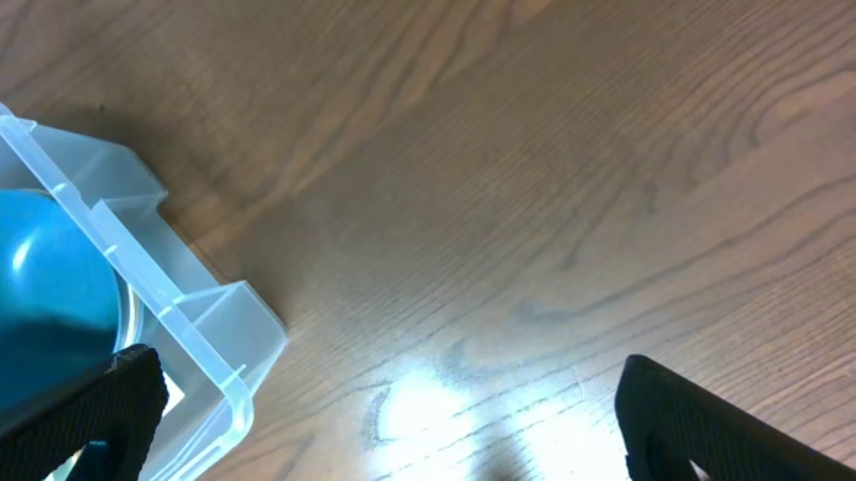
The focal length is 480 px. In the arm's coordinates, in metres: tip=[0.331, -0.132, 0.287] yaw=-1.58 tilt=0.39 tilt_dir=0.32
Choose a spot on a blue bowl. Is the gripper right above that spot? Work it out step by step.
Blue bowl: at (18, 281)
Spot straight below the gripper: (435, 238)
Error right in the picture ≈ -0.355 m
Error up in the picture ≈ -0.039 m
Picture right, in the arm's axes = (cos(yaw), sin(yaw)) = (cos(-1.58), sin(-1.58)) = (-0.009, -1.000)
Picture up, in the arm's axes = (-sin(yaw), cos(yaw)) = (1.000, -0.009)
Move = error right × picture right + error up × picture up = -0.355 × (-0.009, -1.000) + (-0.039) × (1.000, -0.009) = (-0.036, 0.355) m
New position = tip + move = (0.331, -0.132) + (-0.036, 0.355) = (0.295, 0.223) m
Length of the move = √((-0.036)² + 0.355²) = 0.357 m
Lined up (within 0.02 m)? 0.357 ≥ 0.02, so no
